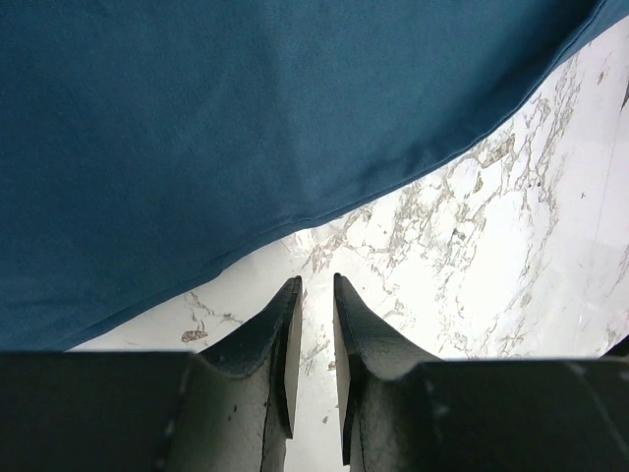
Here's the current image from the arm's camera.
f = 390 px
The estimated depth of the spot at (190, 331) from the camera is 6.4 in.
The estimated depth of the spot at (470, 17) from the camera is 6.5 in.
The estimated depth of the spot at (283, 143) from the camera is 5.9 in.
The estimated depth of the spot at (389, 32) from the camera is 5.9 in.
The estimated depth of the spot at (487, 304) from the camera is 10.4 in.
The estimated depth of the spot at (414, 29) from the camera is 6.1 in.
